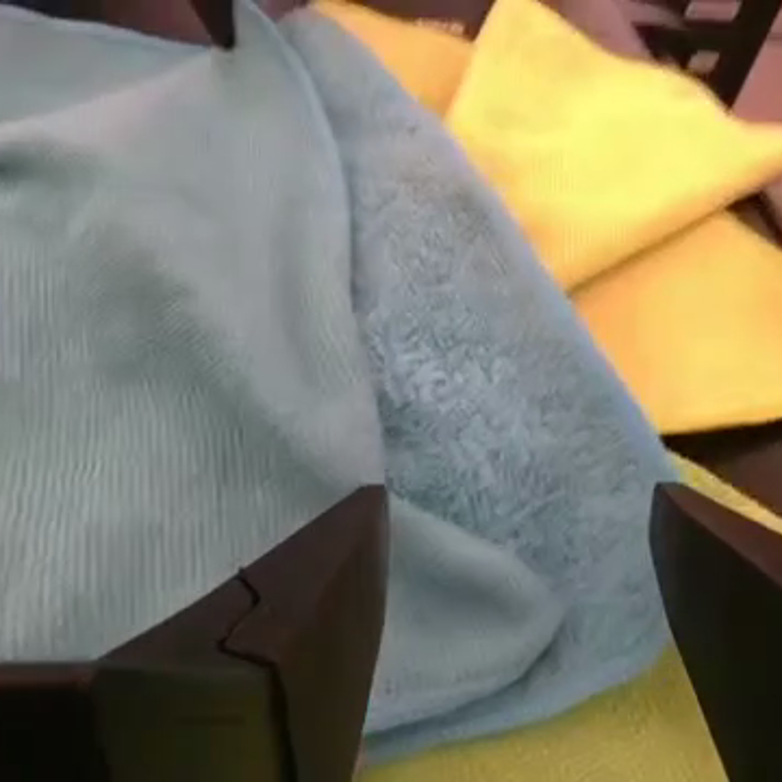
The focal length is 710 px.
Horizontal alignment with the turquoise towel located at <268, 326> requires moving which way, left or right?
left
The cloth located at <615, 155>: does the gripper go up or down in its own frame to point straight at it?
up
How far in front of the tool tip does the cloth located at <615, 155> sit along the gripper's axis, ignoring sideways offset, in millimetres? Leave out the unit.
185
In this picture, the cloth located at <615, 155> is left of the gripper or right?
right
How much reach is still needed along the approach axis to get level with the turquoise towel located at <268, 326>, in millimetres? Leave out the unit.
80
